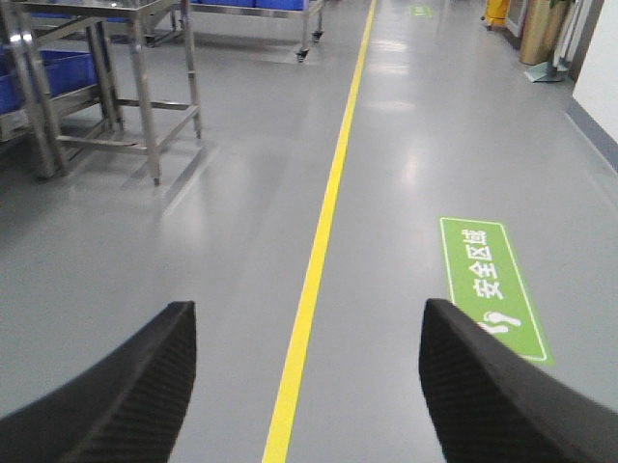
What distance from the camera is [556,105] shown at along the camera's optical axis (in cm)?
333.0

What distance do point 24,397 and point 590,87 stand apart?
3232 millimetres

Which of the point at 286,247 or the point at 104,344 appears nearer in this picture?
the point at 104,344

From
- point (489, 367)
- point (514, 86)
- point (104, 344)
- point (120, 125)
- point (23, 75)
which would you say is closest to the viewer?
point (489, 367)

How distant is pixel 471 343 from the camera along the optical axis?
10.4 cm

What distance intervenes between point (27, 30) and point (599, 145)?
2.870 meters

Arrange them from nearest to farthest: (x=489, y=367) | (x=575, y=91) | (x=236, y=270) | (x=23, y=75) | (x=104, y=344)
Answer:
(x=489, y=367)
(x=104, y=344)
(x=236, y=270)
(x=23, y=75)
(x=575, y=91)

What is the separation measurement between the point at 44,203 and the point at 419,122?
83.64 inches

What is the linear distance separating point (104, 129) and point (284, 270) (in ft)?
5.233

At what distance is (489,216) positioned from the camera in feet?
6.843

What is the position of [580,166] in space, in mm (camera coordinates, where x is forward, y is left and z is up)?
(2534, -1428, 263)

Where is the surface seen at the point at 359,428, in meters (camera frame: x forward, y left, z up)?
(1.215, -0.128, -0.537)

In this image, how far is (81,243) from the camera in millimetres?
1843

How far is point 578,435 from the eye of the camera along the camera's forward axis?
2.82 inches

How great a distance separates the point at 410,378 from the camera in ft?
4.434

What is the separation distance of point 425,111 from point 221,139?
136.7cm

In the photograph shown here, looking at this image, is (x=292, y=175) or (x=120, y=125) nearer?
(x=292, y=175)

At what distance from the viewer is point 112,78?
101.82 inches

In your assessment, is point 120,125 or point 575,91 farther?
point 575,91

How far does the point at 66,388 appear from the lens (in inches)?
3.44

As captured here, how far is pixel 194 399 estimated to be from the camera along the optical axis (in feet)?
4.051

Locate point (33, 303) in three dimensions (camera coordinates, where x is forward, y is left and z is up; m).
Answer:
(1.566, 0.894, -0.283)

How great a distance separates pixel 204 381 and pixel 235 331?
0.195 metres
